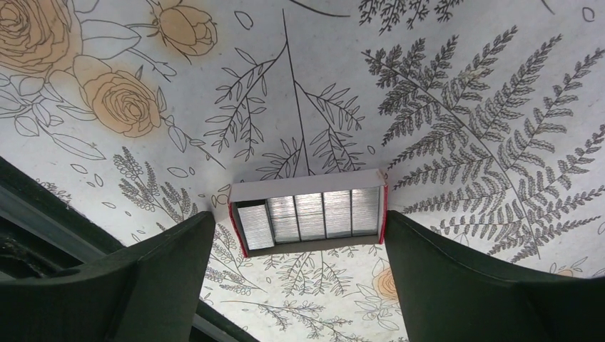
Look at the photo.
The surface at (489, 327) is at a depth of 7 cm.
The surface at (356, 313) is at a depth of 20 cm.
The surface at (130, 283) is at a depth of 8 cm.
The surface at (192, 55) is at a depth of 11 cm.
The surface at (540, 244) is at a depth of 17 cm.
